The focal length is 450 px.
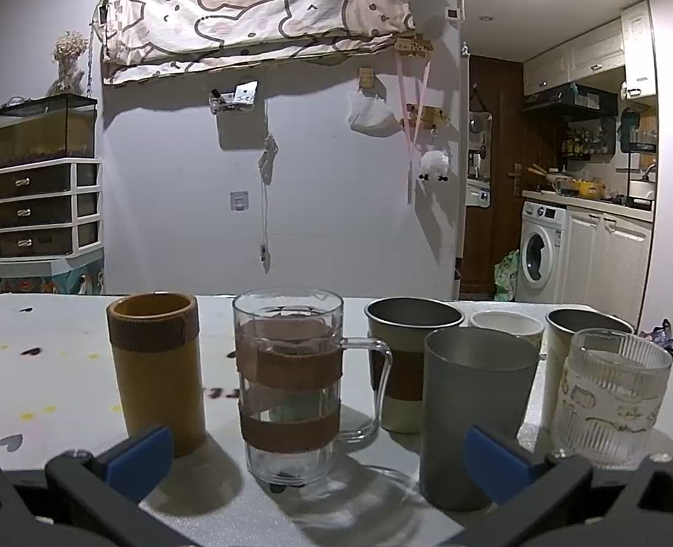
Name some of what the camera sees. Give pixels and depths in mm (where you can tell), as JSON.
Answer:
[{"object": "grey tumbler", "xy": [474, 412], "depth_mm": 244}, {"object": "white cup", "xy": [508, 326]}, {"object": "ribbed glass", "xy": [612, 396]}, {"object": "banded mug", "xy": [408, 362], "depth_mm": 340}]

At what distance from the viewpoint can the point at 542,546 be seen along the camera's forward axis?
51mm

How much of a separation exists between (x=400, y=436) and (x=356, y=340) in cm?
11.6

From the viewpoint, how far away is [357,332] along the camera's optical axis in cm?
60.7

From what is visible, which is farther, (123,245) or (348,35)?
(123,245)

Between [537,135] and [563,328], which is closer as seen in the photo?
[563,328]

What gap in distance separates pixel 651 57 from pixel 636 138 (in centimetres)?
44.5

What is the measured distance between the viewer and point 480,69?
310.7 centimetres

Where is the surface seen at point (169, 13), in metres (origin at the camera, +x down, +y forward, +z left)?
(-0.799, 1.143, 0.491)

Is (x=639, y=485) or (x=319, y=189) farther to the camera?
(x=319, y=189)

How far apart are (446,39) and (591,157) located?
2259 mm

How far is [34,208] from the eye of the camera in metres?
1.08

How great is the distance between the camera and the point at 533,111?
118.13 inches

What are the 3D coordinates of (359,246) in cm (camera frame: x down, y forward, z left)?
(-8.0, 133.0, -6.8)

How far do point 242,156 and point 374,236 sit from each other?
0.45m

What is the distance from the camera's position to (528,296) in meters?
2.93

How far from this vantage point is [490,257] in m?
3.35

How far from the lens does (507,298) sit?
10.579 ft
